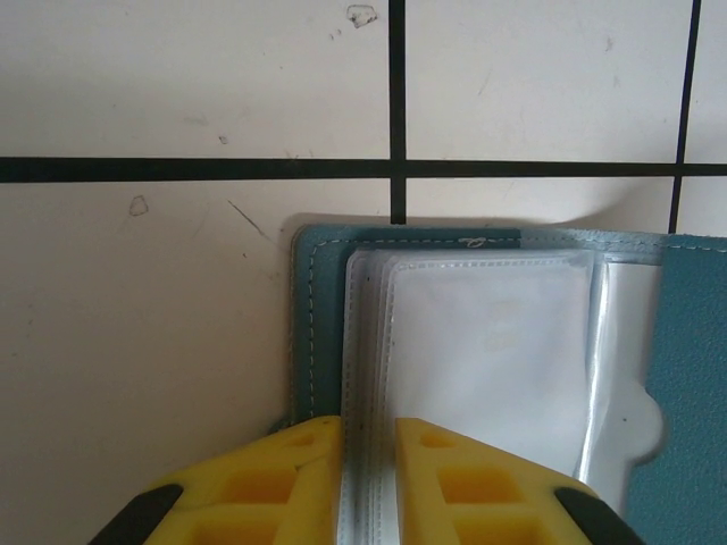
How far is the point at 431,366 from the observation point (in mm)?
96

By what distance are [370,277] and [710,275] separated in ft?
0.26

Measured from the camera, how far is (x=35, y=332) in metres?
0.07

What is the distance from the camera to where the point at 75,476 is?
80 millimetres

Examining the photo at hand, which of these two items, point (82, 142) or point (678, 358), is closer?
point (82, 142)

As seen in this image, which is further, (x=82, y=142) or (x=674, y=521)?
(x=674, y=521)

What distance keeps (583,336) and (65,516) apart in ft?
0.39

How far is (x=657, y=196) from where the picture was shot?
0.14 meters

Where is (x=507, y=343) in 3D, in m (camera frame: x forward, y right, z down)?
(0.104, 0.034, 0.016)

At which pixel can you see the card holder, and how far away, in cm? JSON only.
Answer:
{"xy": [322, 295], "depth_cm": 9.2}

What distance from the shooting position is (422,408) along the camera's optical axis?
0.10 m

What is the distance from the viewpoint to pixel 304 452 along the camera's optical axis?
7.4 cm

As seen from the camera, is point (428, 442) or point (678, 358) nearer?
point (428, 442)

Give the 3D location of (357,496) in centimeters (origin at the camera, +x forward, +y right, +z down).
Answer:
(9.9, -0.1, 4.9)

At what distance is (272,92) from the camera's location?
0.08 m

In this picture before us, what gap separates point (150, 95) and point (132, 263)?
2.9 centimetres

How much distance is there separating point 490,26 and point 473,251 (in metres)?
0.05

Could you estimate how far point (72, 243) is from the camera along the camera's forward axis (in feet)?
0.24
